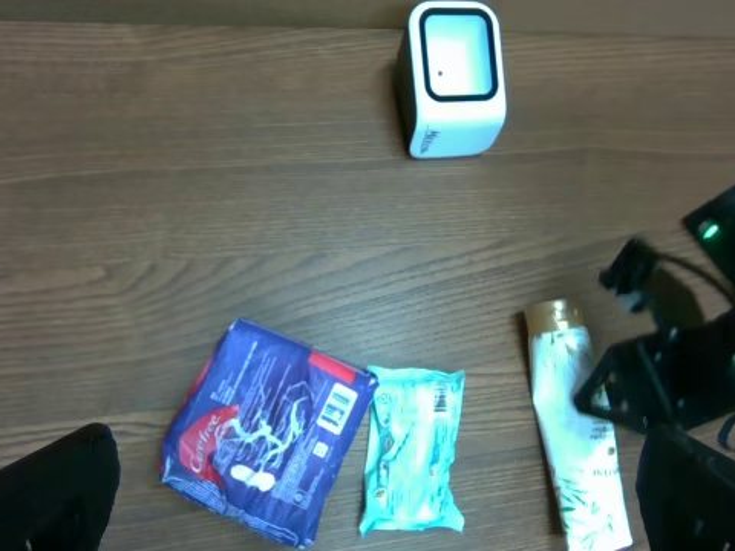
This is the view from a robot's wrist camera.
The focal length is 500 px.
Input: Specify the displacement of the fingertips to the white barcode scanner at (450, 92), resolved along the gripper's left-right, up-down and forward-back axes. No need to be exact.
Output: Right by 7 centimetres, up by 2 centimetres and forward by 41 centimetres.
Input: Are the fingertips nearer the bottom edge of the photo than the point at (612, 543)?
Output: No.
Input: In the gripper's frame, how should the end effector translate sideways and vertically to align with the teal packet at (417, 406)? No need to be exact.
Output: Right by 4 centimetres and down by 20 centimetres.
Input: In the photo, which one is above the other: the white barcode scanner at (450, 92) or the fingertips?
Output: The white barcode scanner at (450, 92).
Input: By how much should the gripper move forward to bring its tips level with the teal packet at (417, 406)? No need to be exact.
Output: 24 centimetres.
